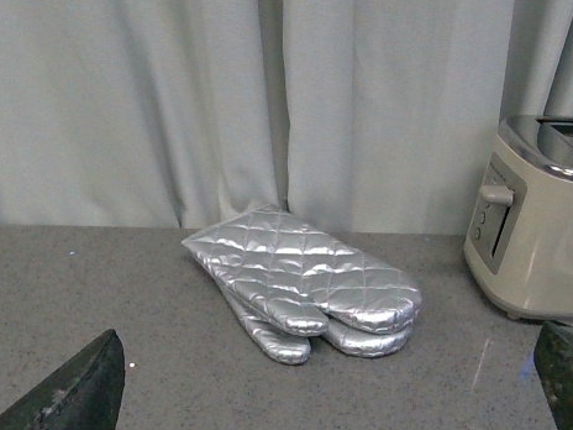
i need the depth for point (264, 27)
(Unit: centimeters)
About 57.6 centimeters.

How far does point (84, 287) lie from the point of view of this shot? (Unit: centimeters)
About 55.9 centimeters.

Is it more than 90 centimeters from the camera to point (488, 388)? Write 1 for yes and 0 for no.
0

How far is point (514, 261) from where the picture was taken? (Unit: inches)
About 19.8 inches.

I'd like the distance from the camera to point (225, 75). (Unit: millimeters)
About 576 millimeters.

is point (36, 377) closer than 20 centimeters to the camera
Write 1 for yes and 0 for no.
0

